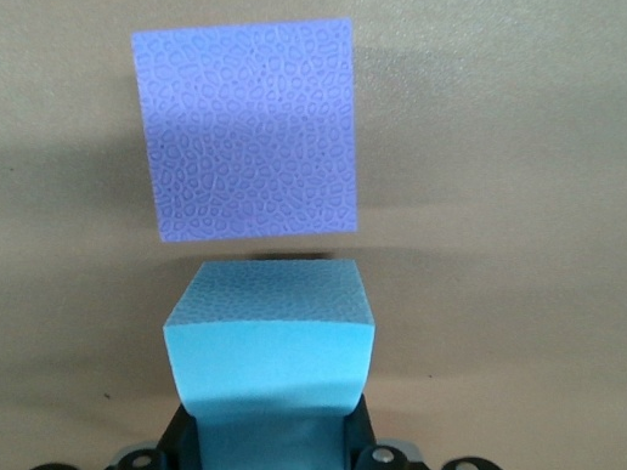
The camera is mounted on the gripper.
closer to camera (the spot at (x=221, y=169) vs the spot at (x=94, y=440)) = The spot at (x=221, y=169).
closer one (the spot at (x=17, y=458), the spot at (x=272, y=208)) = The spot at (x=272, y=208).
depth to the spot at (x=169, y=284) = 0.21 m.
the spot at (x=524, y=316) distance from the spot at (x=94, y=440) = 0.22 m.
